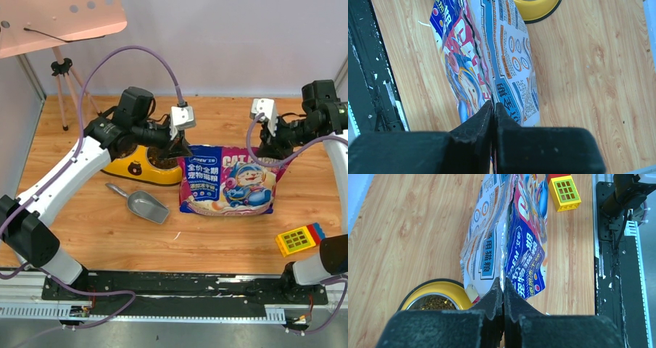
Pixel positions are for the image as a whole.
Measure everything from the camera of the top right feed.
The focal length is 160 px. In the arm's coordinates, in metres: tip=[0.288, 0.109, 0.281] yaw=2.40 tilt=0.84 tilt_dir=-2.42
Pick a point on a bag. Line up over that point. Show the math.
Bag: at (493, 68)
Spot straight below the gripper: (487, 88)
Error right in the picture: about 0.002 m
Error up in the picture: about 0.036 m
Picture right, in the arm's axes = (cos(yaw), sin(yaw)) = (cos(2.40), sin(2.40)) = (-0.737, 0.675)
Picture up, in the arm's axes = (-sin(yaw), cos(yaw)) = (-0.675, -0.737)
Move = error right * picture right + error up * picture up = 0.002 * (-0.737, 0.675) + 0.036 * (-0.675, -0.737) = (-0.026, -0.025) m
Target = tip + move = (0.288, 0.109) + (-0.026, -0.025) = (0.262, 0.084) m
Length of the move = sqrt((-0.026)^2 + (-0.025)^2) = 0.036 m
Lined up before moving (within 0.02 m)? 0.036 >= 0.02, so no
